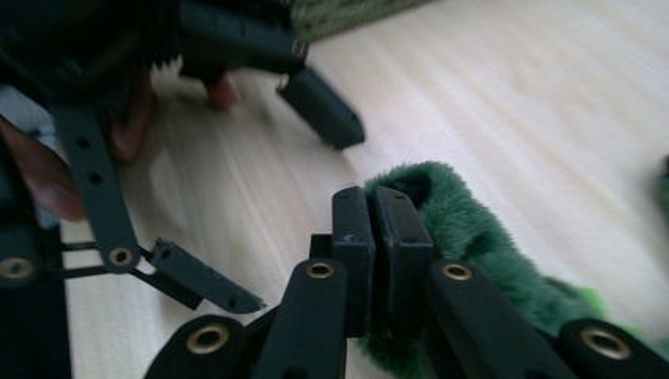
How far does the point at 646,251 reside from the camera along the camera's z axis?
0.137 metres

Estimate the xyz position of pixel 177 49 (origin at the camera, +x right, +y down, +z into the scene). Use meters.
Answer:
(-0.055, -0.049, 0.120)

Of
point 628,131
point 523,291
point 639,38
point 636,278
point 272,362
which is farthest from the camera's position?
point 639,38

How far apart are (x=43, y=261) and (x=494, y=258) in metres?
0.124

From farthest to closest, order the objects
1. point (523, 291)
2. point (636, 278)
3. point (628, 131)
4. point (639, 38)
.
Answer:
point (639, 38) > point (628, 131) > point (636, 278) > point (523, 291)

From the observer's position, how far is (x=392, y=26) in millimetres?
214

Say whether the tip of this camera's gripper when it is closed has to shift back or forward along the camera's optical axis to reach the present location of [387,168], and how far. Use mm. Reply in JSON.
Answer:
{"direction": "forward", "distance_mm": 52}

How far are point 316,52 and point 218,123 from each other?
0.073 metres

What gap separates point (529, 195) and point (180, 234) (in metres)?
0.157

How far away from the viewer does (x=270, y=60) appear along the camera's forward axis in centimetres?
13.7

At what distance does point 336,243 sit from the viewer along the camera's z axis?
0.073 m

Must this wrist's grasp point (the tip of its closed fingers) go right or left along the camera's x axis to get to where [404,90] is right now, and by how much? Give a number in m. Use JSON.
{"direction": "right", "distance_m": 0.030}

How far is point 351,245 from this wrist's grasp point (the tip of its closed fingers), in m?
0.040

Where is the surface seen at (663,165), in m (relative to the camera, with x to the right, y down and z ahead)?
(0.147, -0.011, 0.153)

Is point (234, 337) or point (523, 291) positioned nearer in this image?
point (234, 337)

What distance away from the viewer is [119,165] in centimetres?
17.6

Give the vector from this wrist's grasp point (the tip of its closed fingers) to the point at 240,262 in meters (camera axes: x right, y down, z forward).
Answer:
(-0.049, 0.025, 0.034)

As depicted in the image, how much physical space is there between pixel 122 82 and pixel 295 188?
0.263 ft

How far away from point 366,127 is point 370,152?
0.052 ft

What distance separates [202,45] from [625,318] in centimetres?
18.3

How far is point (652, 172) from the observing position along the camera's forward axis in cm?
15.3

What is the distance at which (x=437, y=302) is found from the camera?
0.207ft

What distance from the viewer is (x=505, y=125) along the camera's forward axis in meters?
0.171

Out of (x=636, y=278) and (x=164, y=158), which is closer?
(x=636, y=278)

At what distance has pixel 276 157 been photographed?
0.171 meters

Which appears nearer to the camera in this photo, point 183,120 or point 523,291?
point 523,291

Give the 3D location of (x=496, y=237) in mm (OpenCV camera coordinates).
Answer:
(45, 14, 96)
